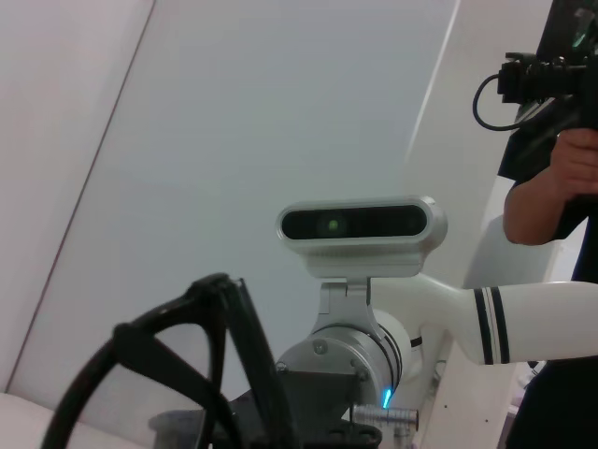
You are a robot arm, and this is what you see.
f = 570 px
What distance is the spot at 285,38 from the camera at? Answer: Somewhere near 74.3 centimeters.
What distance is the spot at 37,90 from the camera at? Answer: Somewhere near 58.4 centimeters.
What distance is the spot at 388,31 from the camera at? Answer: Somewhere near 73.3 centimeters.
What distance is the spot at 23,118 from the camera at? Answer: Somewhere near 57.6 centimeters.
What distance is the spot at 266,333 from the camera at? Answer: Somewhere near 71.5 centimeters.
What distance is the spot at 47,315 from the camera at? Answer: Somewhere near 73.5 centimeters.
